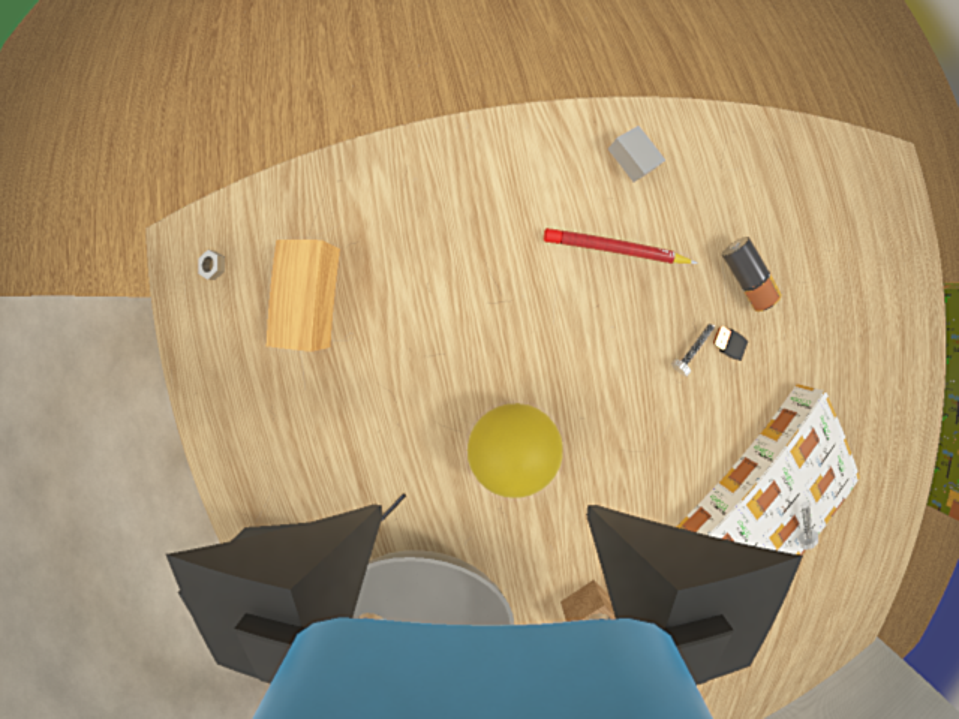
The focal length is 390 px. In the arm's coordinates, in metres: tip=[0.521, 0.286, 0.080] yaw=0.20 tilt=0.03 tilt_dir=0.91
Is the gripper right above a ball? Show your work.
Ball: pixel (514, 450)
Where the gripper would land: (481, 430)
Offset right in the image: about 0.017 m
Offset up in the image: about -0.007 m
Image right, in the arm's axes = (cos(yaw), sin(yaw)) = (cos(0.20), sin(0.20)) = (0.980, 0.199)
Image up, in the arm's axes = (-sin(yaw), cos(yaw)) = (-0.199, 0.980)
Move = offset right * image right + offset up * image up = 0.017 * (0.980, 0.199) + (-0.007) * (-0.199, 0.980) = (0.018, -0.003) m
Goal = tip + move = (0.521, 0.286) + (0.018, -0.003) = (0.539, 0.283) m
Length of the move = sqrt(0.018^2 + (-0.003)^2) = 0.018 m
Lined up (within 0.02 m)? 0.018 < 0.02, so yes
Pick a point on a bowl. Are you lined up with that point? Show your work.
Bowl: pixel (430, 590)
Where the gripper would land: (481, 430)
Offset right in the image: about -0.039 m
Offset up in the image: about -0.145 m
Image right, in the arm's axes = (cos(yaw), sin(yaw)) = (cos(0.20), sin(0.20)) = (0.980, 0.199)
Image up, in the arm's axes = (-sin(yaw), cos(yaw)) = (-0.199, 0.980)
Move = offset right * image right + offset up * image up = -0.039 * (0.980, 0.199) + (-0.145) * (-0.199, 0.980) = (-0.009, -0.150) m
Goal = tip + move = (0.521, 0.286) + (-0.009, -0.150) = (0.512, 0.136) m
Length of the move = sqrt((-0.009)^2 + (-0.150)^2) = 0.150 m
Lined up (within 0.02 m)? 0.150 >= 0.02, so no
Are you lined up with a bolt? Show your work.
Bolt: pixel (693, 351)
Where the gripper would land: (481, 430)
Offset right in the image: about 0.145 m
Offset up in the image: about 0.041 m
Image right, in the arm's axes = (cos(yaw), sin(yaw)) = (cos(0.20), sin(0.20)) = (0.980, 0.199)
Image up, in the arm's axes = (-sin(yaw), cos(yaw)) = (-0.199, 0.980)
Move = offset right * image right + offset up * image up = 0.145 * (0.980, 0.199) + 0.041 * (-0.199, 0.980) = (0.134, 0.069) m
Goal = tip + move = (0.521, 0.286) + (0.134, 0.069) = (0.655, 0.355) m
Length of the move = sqrt(0.134^2 + 0.069^2) = 0.151 m
Lined up (within 0.02 m)? 0.151 >= 0.02, so no
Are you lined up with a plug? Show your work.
Plug: pixel (730, 343)
Where the gripper would land: (481, 430)
Offset right in the image: about 0.181 m
Offset up in the image: about 0.046 m
Image right, in the arm's axes = (cos(yaw), sin(yaw)) = (cos(0.20), sin(0.20)) = (0.980, 0.199)
Image up, in the arm's axes = (-sin(yaw), cos(yaw)) = (-0.199, 0.980)
Move = offset right * image right + offset up * image up = 0.181 * (0.980, 0.199) + 0.046 * (-0.199, 0.980) = (0.168, 0.081) m
Goal = tip + move = (0.521, 0.286) + (0.168, 0.081) = (0.689, 0.367) m
Length of the move = sqrt(0.168^2 + 0.081^2) = 0.187 m
Lined up (within 0.02 m)? 0.187 >= 0.02, so no
